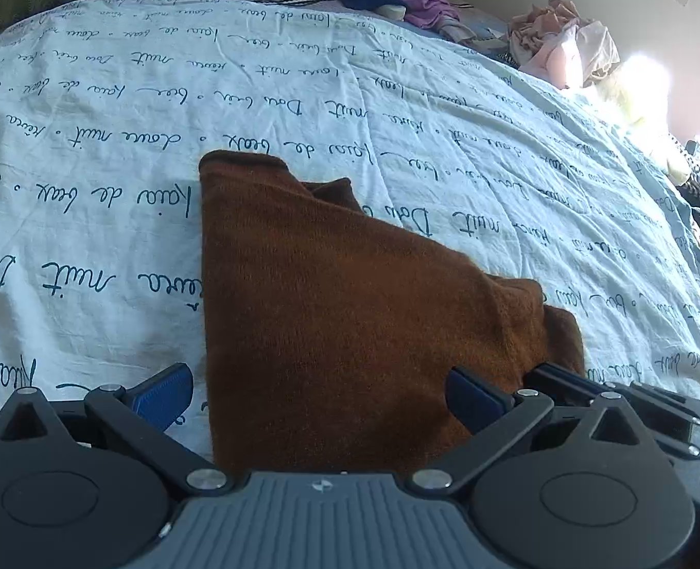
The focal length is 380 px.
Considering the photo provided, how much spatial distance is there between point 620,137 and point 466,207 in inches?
19.65

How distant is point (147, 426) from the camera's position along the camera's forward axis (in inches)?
2.89

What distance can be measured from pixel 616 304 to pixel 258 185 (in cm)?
31.7

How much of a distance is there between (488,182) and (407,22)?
2.364 feet

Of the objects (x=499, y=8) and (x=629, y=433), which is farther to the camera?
(x=499, y=8)

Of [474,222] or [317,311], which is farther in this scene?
[474,222]

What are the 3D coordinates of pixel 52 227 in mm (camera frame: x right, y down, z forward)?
(-182, -35, 183)

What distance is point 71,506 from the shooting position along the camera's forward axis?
0.043 m

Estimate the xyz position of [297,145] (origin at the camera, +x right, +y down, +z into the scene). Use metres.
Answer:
(-0.040, -0.109, 0.286)

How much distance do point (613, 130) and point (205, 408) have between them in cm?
73.2

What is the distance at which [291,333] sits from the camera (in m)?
0.160

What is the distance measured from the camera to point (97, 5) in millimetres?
347

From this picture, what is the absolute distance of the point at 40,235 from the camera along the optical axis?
177mm

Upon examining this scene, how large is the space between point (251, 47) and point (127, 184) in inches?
9.90

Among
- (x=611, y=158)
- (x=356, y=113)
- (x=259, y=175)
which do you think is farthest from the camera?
(x=611, y=158)

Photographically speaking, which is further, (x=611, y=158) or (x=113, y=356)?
(x=611, y=158)

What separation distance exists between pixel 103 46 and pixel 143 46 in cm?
5.6

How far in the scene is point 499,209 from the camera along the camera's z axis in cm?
31.2

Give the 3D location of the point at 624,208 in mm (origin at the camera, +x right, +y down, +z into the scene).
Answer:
(346, -91, 385)

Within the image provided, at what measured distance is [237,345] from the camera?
0.503 feet

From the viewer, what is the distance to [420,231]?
0.270m

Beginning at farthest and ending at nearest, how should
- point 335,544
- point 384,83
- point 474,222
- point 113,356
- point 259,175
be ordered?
point 384,83 → point 474,222 → point 259,175 → point 113,356 → point 335,544

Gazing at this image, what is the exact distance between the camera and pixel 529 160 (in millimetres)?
385
